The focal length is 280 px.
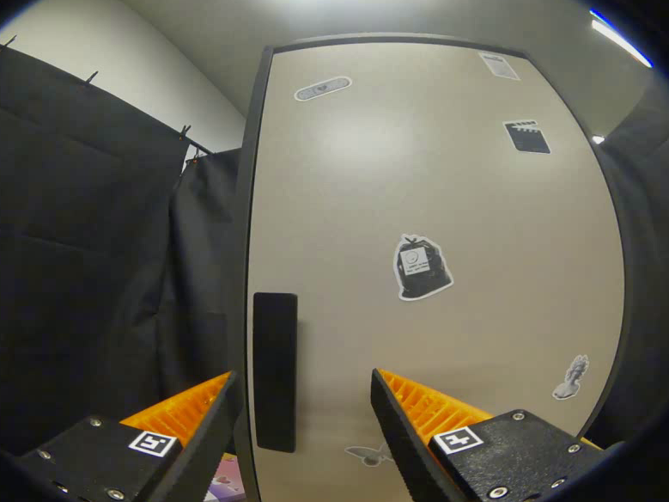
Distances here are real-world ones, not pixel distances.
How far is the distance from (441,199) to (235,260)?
185mm

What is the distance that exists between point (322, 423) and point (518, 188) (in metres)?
0.28

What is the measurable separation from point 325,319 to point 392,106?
23.4 centimetres

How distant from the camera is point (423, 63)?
0.787 feet

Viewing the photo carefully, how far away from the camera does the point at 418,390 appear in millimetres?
118

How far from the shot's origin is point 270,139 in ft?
0.83

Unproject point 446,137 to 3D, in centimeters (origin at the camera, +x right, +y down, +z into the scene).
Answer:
(10.5, -11.7, 21.8)

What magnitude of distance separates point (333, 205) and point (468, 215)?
0.367 ft

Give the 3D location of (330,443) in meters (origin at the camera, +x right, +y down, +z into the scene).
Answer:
(0.002, 0.188, 0.182)

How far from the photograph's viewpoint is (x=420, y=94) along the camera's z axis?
0.23m

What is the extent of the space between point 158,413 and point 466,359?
20.3 cm

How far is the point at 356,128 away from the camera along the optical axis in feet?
0.78

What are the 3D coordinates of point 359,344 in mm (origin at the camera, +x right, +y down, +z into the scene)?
(20, 80, 198)

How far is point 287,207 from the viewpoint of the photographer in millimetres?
232

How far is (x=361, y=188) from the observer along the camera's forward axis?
0.22 meters

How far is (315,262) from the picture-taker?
21.8 cm

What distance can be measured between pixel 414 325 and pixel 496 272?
0.262 feet

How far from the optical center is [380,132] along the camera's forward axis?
0.23 metres

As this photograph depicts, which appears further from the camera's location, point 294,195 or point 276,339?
point 294,195

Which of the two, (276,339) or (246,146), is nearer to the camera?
(276,339)
